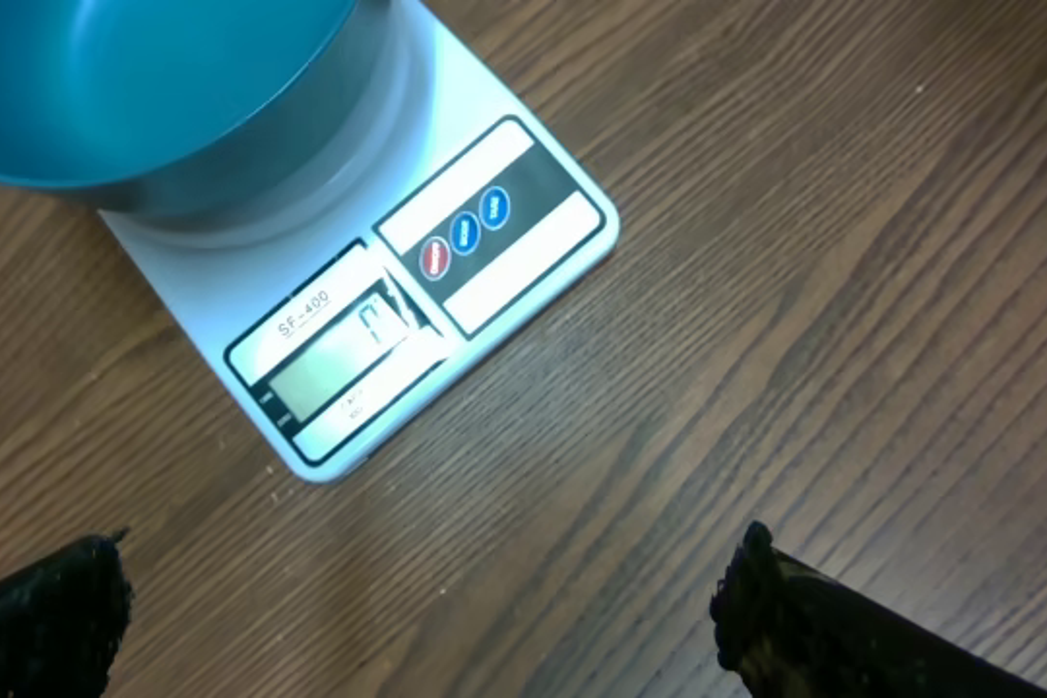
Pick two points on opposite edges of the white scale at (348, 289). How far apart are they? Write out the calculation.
Real span ≈ 15.1 cm
Edges: (206, 357), (532, 113)
Apparent span = √((532 − 206)² + (357 − 113)²) = 407 px
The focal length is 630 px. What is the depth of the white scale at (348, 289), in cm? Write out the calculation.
Distance from the camera = focal length × real span ÷ apparent span = 630 × 15.1 ÷ 407 = 23.4 cm
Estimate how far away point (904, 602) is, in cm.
20.7
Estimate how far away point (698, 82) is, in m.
0.249
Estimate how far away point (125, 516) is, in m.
0.248
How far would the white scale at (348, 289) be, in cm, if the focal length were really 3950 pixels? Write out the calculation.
Distance from the camera = focal length × real span ÷ apparent span = 3950 × 15.1 ÷ 407 = 146.5 cm
